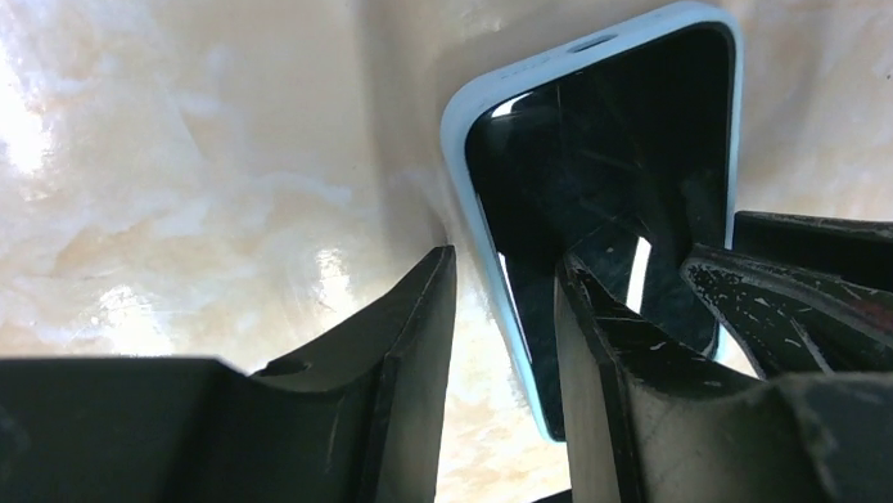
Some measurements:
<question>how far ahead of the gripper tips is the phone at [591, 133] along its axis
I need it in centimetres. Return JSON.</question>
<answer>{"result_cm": 1.4}</answer>
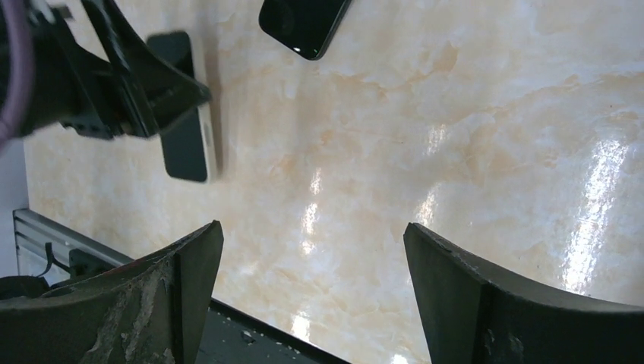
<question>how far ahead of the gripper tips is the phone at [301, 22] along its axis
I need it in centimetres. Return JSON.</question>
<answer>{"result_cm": 20.4}</answer>
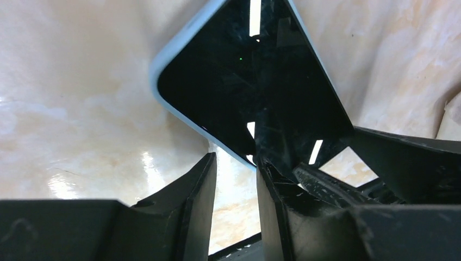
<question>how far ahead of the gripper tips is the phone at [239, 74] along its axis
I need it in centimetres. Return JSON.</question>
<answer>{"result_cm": 2.0}</answer>
